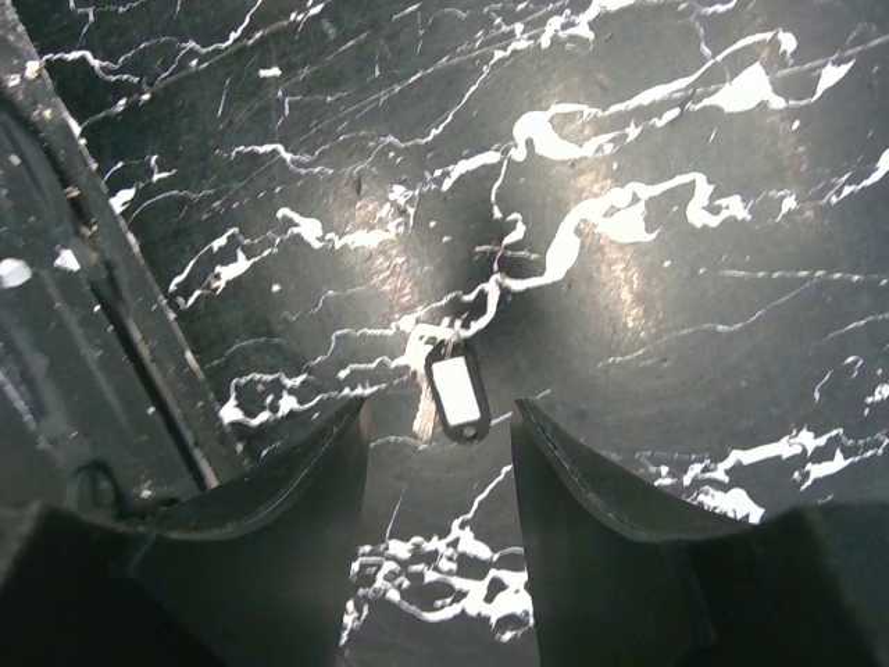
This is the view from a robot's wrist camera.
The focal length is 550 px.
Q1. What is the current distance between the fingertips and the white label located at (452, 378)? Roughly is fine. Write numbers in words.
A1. nine centimetres

